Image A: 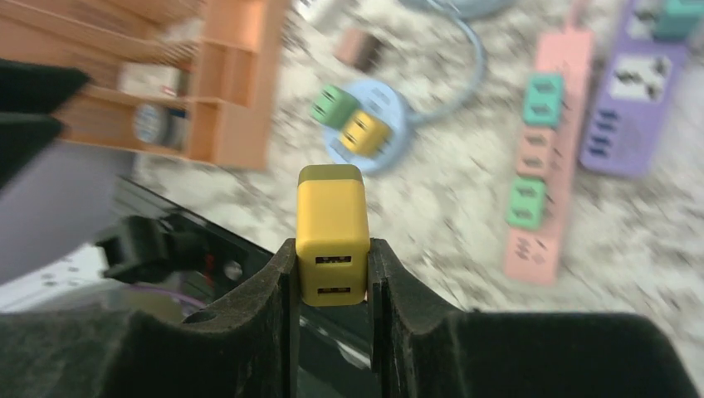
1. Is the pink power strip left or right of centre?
right
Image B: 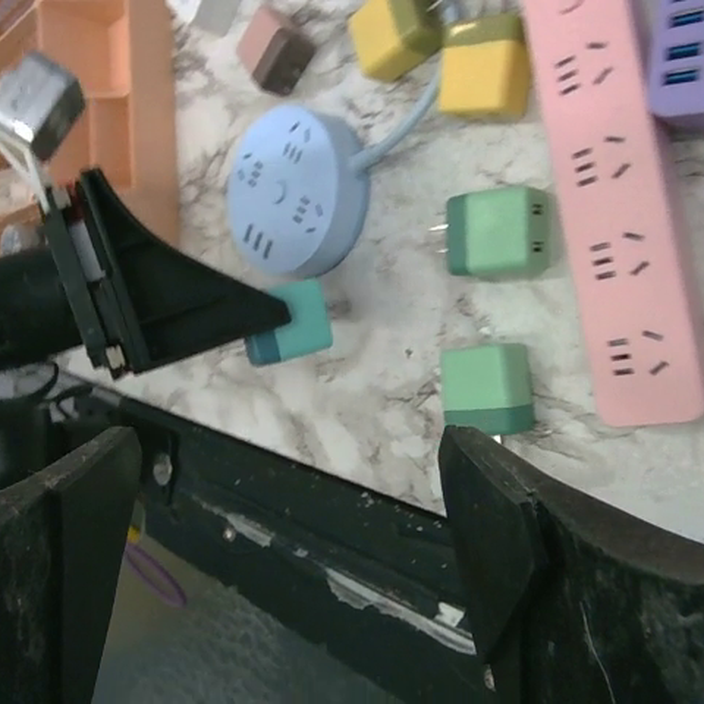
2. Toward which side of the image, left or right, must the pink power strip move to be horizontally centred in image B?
left
